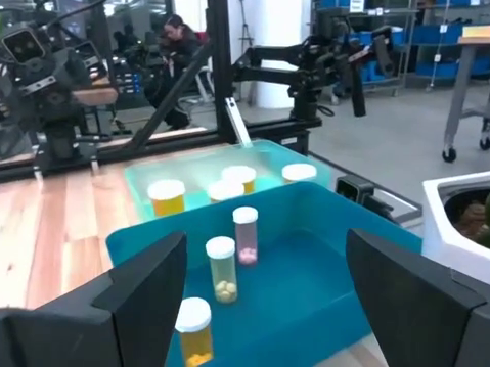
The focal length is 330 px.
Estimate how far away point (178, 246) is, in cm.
9.4
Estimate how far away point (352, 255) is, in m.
0.101
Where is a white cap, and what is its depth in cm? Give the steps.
Position in the image: (193, 317)
Edges: (193, 297), (193, 331)
Size in the image = 331 - 297 = 34 px
Real size: about 2.3 cm
Distance = focal length * real size / size in the image = 330 * 2.3 / 34 = 22.3 cm
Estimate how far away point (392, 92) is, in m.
4.280
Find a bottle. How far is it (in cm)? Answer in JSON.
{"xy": [221, 245], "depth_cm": 30.0}
